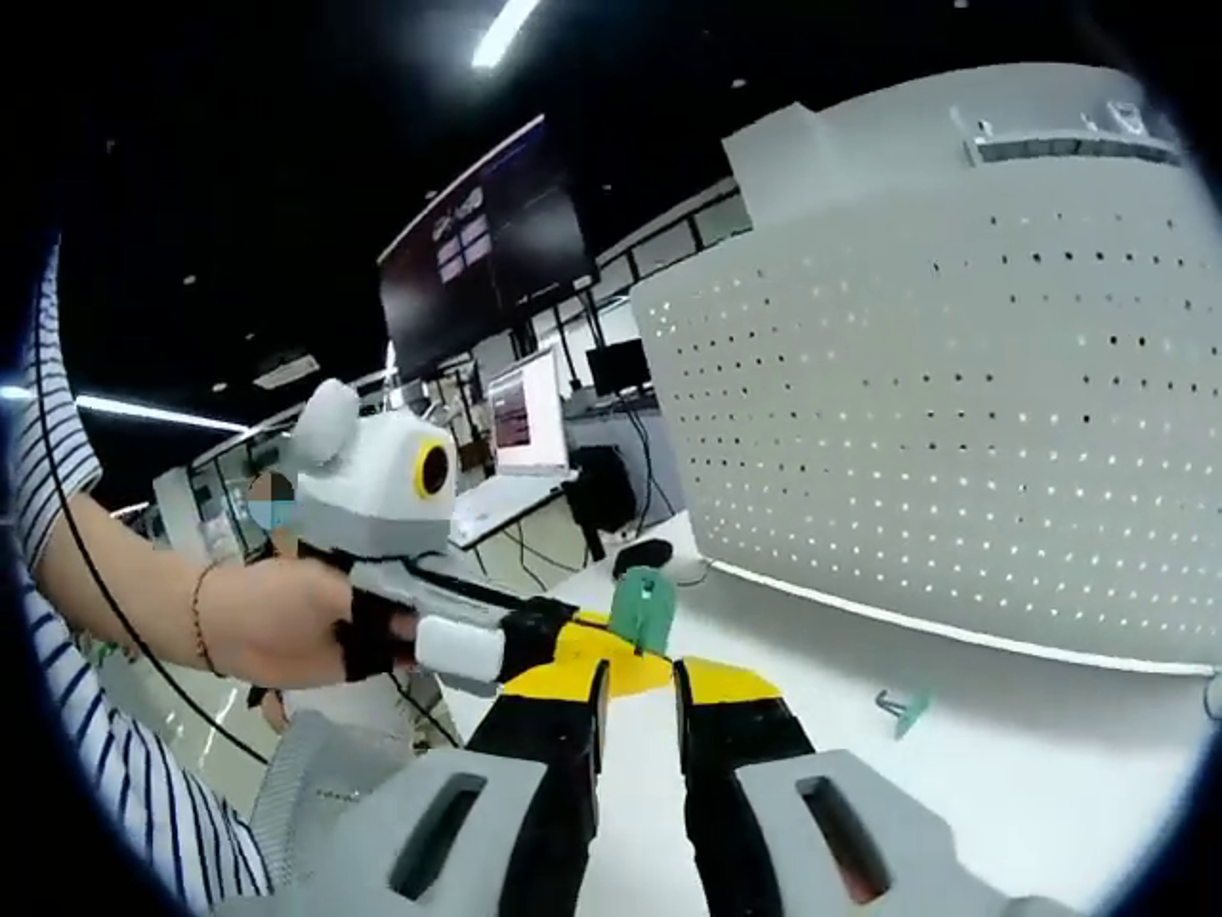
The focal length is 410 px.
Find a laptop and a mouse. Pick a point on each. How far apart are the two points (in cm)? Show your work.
Laptop: pixel (524, 392), depth: about 82.3 cm
Mouse: pixel (655, 553), depth: about 59.5 cm
Gap in the image plane: about 39.2 cm
Depth gap = 82.3 - 59.5 = 22.8 cm
Distance = sqrt(gap in the image plane^2 + depth gap^2) = sqrt(39.2^2 + 22.8^2) = 45.3 cm
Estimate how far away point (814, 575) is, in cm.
38.8
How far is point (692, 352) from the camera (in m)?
0.416
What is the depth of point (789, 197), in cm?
222.5
